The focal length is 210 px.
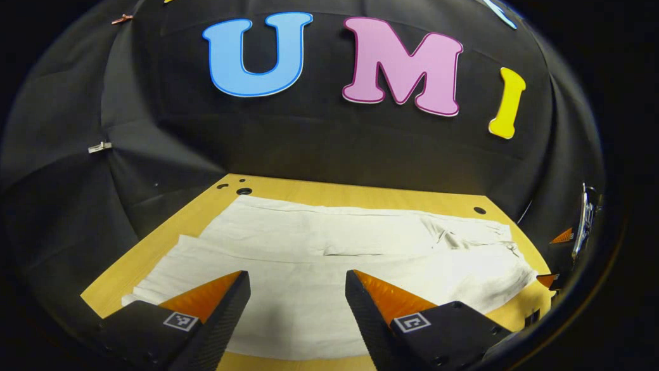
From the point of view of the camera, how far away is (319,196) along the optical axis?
644 millimetres

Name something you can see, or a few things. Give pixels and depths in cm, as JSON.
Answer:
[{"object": "trousers", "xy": [331, 269], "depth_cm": 35.0}]

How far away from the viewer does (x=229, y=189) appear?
63.8 centimetres

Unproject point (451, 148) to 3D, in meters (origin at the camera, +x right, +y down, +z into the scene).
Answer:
(0.384, -0.127, 0.541)

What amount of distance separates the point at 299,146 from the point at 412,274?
0.50m

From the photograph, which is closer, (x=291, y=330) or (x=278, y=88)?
(x=291, y=330)

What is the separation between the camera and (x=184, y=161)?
64.1 centimetres

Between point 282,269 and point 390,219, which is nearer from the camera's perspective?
point 282,269

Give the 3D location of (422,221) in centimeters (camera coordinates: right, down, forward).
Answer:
(25.1, 10.5, 49.3)

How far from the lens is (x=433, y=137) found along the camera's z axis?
53.0 cm

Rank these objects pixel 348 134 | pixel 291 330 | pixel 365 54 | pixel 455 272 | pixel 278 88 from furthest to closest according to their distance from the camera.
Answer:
pixel 348 134, pixel 278 88, pixel 365 54, pixel 455 272, pixel 291 330

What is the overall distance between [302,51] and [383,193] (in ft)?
1.81

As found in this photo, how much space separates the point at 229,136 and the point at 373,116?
0.46 m

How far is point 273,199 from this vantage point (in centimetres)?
57.8

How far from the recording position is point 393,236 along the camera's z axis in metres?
0.44

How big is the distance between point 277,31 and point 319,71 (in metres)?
0.18

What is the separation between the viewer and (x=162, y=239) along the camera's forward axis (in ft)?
1.15

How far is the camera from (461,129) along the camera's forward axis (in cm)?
49.4
